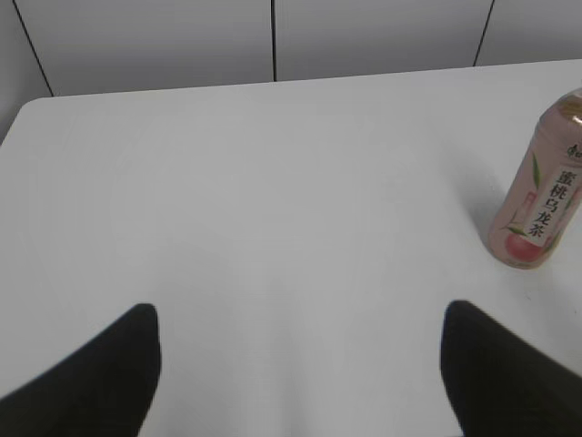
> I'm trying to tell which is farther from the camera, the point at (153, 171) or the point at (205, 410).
The point at (153, 171).
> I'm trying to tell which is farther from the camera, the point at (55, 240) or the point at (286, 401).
The point at (55, 240).
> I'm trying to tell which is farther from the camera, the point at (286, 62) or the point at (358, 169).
The point at (286, 62).
